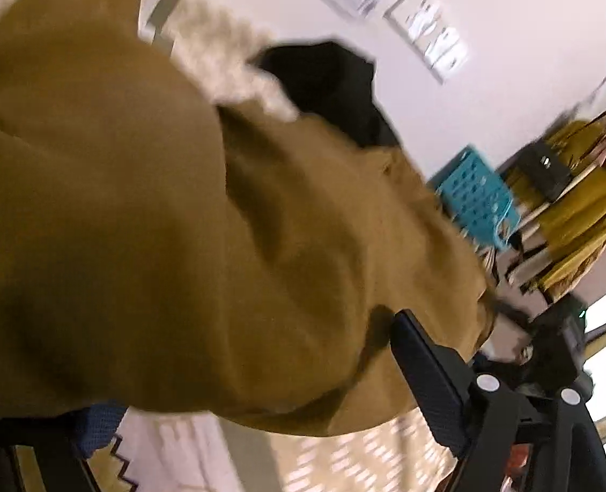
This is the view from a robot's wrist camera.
### Which sits further from the lens, the point at (233, 90) or the point at (481, 42)?
The point at (481, 42).

### closer one? the point at (357, 30) / the point at (337, 467)
The point at (337, 467).

### camera distance: the point at (145, 9) less than the point at (505, 24)? (yes/no)
Yes.

### Give the depth of the point at (351, 462) relative to the camera. A rough figure will do.
167 mm.

### Straight-line distance, the point at (351, 462) to the point at (233, 90)? A rough figure will do.
337 mm.

